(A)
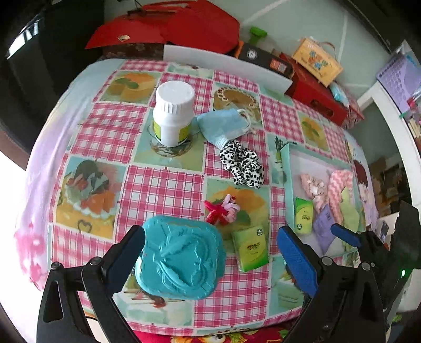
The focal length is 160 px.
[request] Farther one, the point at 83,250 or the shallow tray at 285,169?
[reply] shallow tray at 285,169
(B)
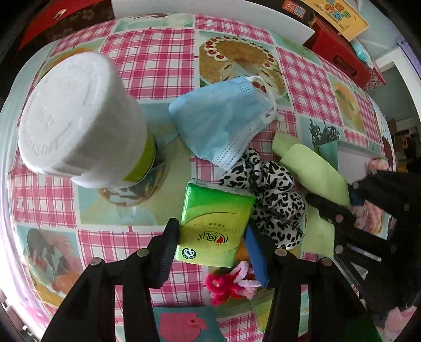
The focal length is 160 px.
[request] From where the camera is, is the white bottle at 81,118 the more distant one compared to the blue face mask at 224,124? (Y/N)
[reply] N
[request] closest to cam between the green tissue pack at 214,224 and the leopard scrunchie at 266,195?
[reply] green tissue pack
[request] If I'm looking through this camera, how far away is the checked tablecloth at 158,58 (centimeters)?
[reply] 13.5
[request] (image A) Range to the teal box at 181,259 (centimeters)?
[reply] 13.2
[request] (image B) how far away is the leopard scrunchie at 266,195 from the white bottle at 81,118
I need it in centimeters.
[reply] 13.0
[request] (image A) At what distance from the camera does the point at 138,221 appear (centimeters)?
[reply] 21.0
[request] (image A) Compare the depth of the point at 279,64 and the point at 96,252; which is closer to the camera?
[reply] point at 96,252
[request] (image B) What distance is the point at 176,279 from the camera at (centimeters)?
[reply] 13.0
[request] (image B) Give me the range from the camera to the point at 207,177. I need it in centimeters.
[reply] 14.2
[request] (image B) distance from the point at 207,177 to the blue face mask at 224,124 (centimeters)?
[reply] 4.8
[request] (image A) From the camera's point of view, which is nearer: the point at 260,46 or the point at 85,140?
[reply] point at 85,140
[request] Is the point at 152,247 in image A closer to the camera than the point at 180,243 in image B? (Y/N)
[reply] N
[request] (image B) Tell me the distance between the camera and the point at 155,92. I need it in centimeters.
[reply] 13.5
